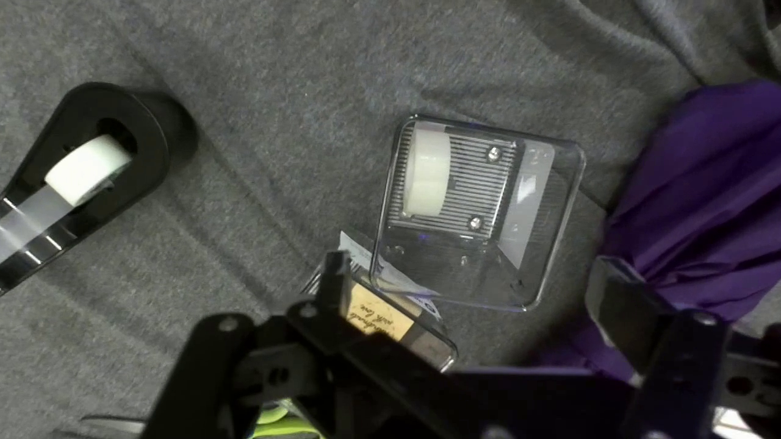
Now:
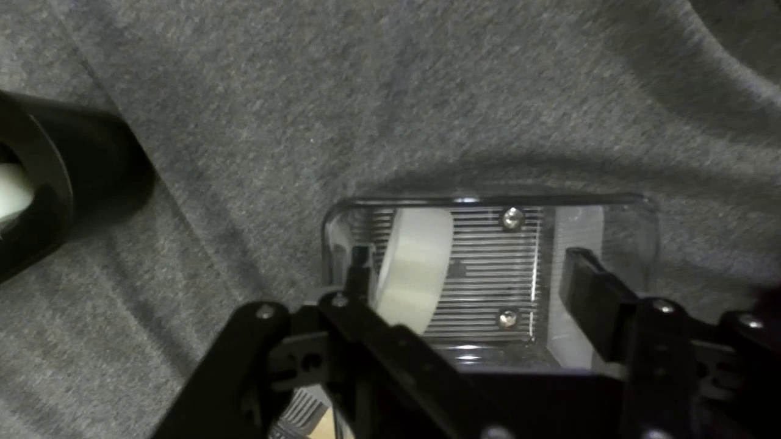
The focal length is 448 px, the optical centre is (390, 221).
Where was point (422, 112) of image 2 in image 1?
[387, 65]
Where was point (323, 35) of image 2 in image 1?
[310, 15]
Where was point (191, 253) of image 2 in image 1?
[232, 187]
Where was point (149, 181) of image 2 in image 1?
[194, 139]
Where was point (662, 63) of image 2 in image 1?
[547, 13]
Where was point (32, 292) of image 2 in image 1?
[113, 232]
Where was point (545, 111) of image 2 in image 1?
[474, 54]
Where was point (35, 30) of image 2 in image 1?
[95, 34]
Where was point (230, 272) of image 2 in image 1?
[264, 196]
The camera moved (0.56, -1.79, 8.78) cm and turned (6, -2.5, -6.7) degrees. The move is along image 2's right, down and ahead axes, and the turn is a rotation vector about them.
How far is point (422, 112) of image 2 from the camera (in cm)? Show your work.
Same point in image 1: (387, 65)
Lens distortion: small
With the camera's turn undone = (387, 65) rotated by (-6, 2.5, 6.7) degrees = (421, 117)
Disparity in y = 117 - 112 = 5 px, too small to triangulate
Estimated depth ≈ 19.7 cm
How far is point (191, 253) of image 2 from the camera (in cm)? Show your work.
Same point in image 1: (232, 187)
Lens distortion: small
With the camera's turn undone = (232, 187) rotated by (-6, 2.5, 6.7) degrees = (256, 217)
Disparity in x = 256 - 191 = 65 px
Pixels from centre = 256 - 390 = -134 px
Depth = (focal length × move right - pixels from centre × move ahead) / disparity = (448 × 0.56 - (-134) × 8.78) / 65 = (250.88 - (-1176.52)) / 65 = 1427.4 / 65 = 22.0 cm
